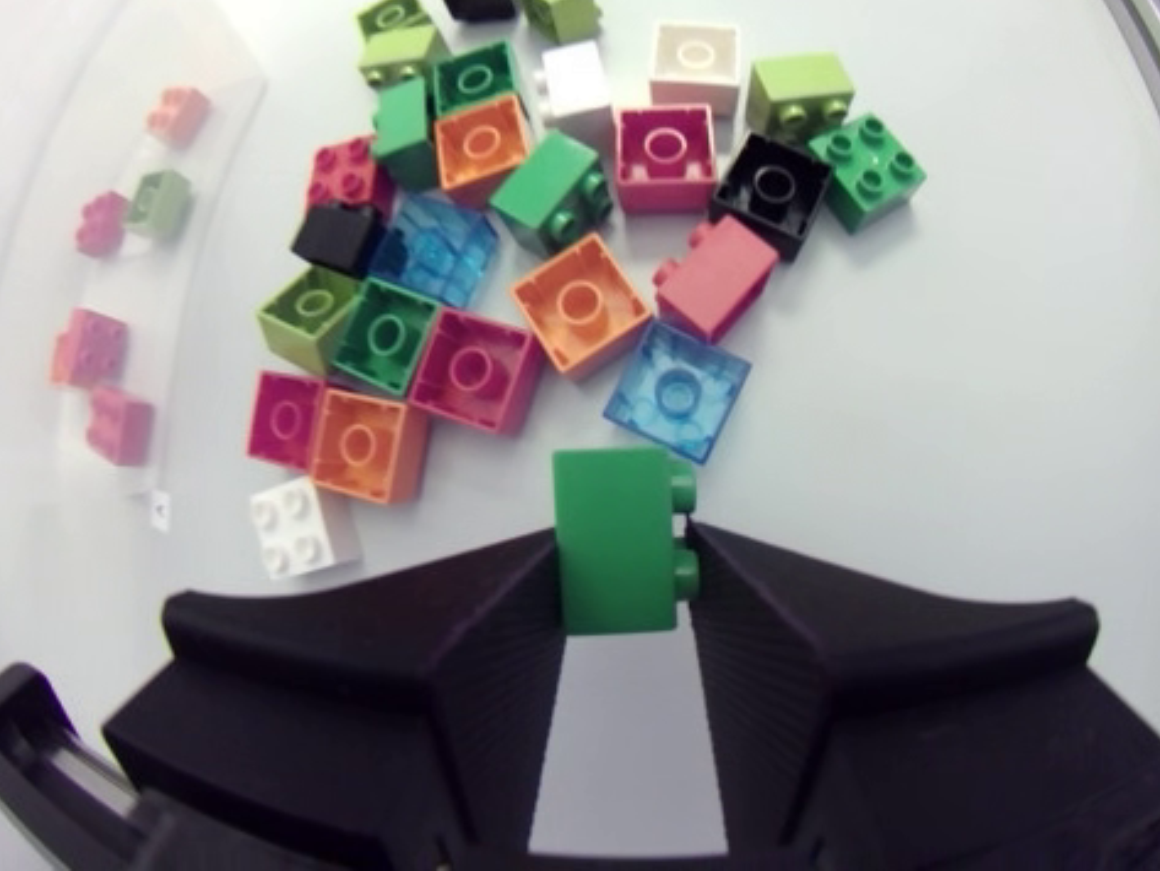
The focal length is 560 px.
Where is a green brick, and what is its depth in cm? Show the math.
Pixel: (621, 487)
Endpoints: (558, 543), (681, 539)
Size in pixels = sqrt((681 - 558)**2 + (543 - 539)**2) = 123 px
True size ~ 2.0 cm
Depth = focal length * true size / size in pixels = 560 * 2.0 / 123 = 9.1 cm
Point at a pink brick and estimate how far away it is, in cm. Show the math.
Pixel: (709, 283)
Endpoints: (686, 255), (745, 307)
Size in pixels = sqrt((745 - 686)**2 + (307 - 255)**2) = 79 px
True size ~ 2.2 cm
Depth = focal length * true size / size in pixels = 560 * 2.2 / 79 = 15.6 cm
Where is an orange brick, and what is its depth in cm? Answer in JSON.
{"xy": [371, 433], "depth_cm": 15.9}
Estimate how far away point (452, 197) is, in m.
0.175
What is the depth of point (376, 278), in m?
0.168
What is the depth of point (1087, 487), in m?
0.156
